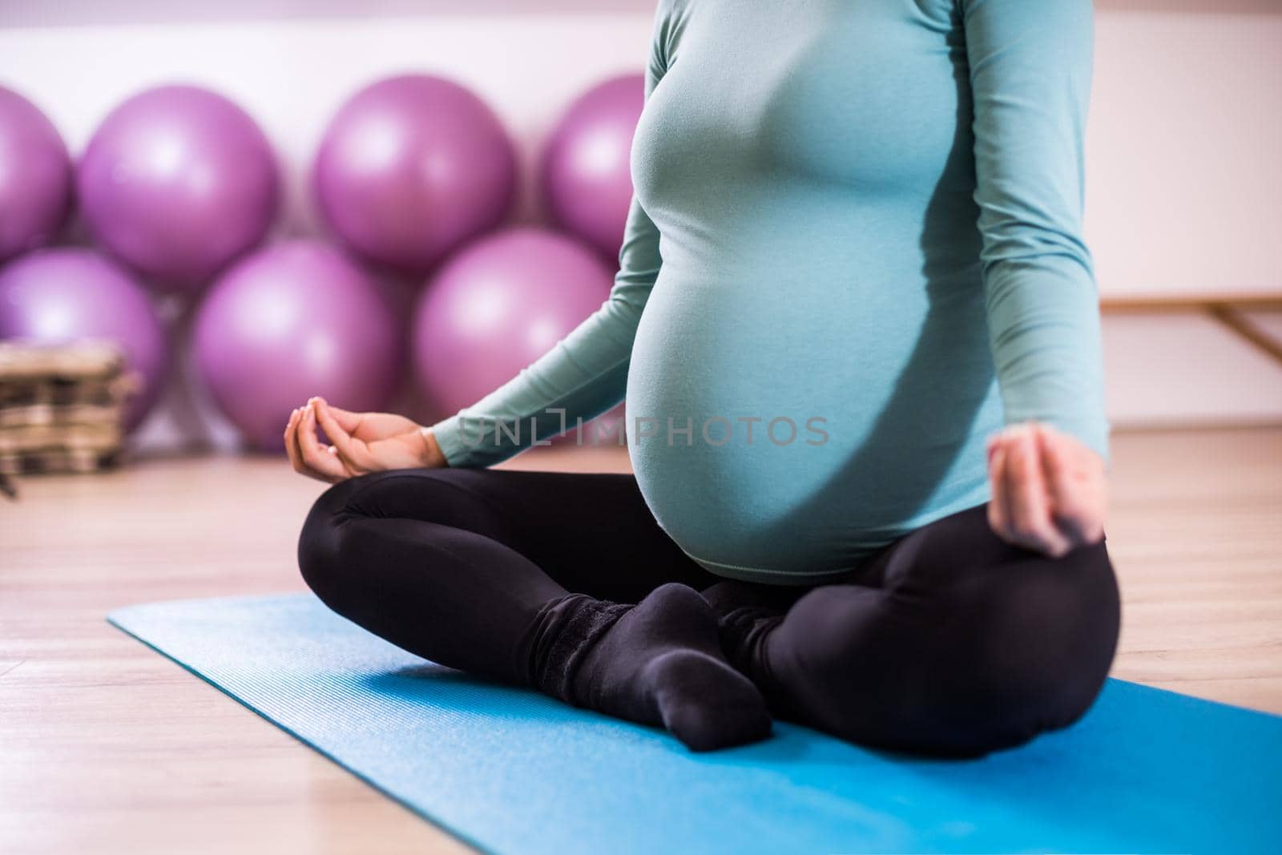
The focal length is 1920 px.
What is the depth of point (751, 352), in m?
1.814
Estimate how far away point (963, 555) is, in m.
1.655
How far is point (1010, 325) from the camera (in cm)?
163.3
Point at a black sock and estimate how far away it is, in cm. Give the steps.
Location: (655, 668)
Endpoints: (561, 630), (768, 714)
Size in the image = sqrt((768 - 561)^2 + (714 - 630)^2) = 223 px
Physical size: about 21.2 cm
Distance from the camera = focal length * physical size / size in the image = 1920 * 21.2 / 223 = 182.5 cm
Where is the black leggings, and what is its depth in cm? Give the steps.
Location: (805, 649)
Endpoints: (305, 534), (1106, 662)
Size in the image = sqrt((1106 - 305)^2 + (662 - 534)^2) = 811 px
Physical size: about 75.7 cm
Distance from the camera = focal length * physical size / size in the image = 1920 * 75.7 / 811 = 179.2 cm
